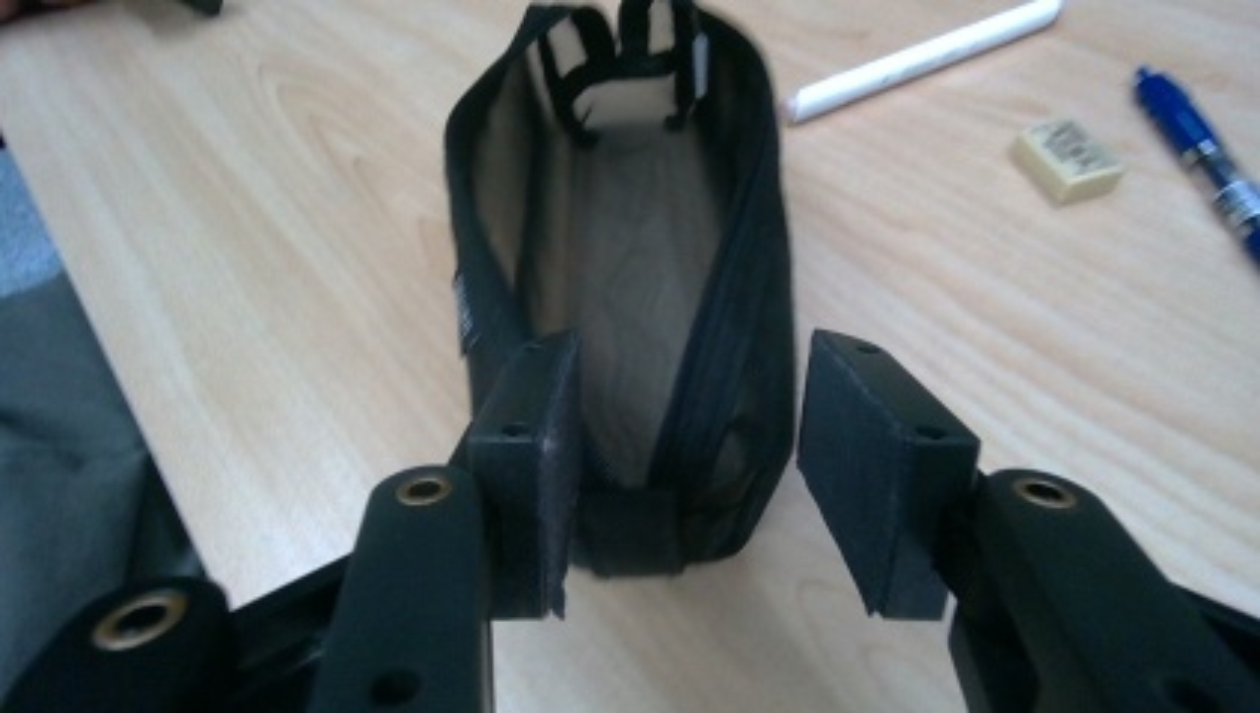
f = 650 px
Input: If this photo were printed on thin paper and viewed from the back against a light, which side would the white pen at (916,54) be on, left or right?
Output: left
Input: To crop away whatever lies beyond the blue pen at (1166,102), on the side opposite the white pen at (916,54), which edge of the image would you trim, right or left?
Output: right
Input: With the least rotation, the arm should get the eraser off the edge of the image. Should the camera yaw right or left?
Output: left
